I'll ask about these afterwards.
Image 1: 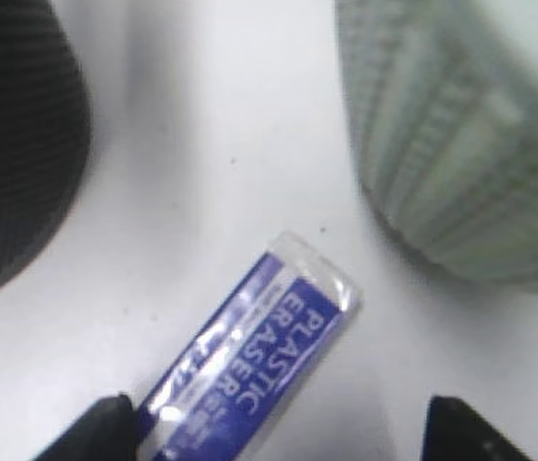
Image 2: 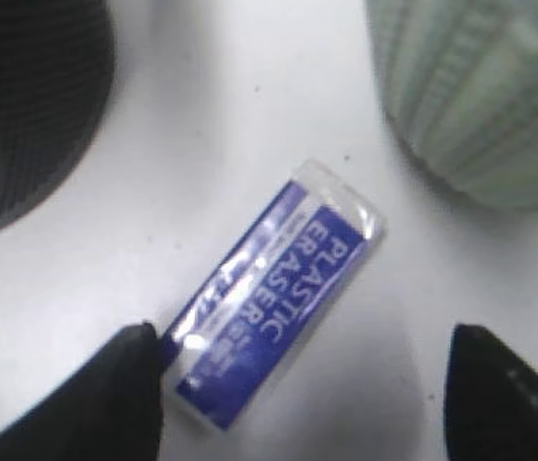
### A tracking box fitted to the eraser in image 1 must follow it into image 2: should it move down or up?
Up

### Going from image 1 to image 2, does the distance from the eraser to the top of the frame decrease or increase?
Decrease

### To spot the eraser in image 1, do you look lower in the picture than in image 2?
Yes

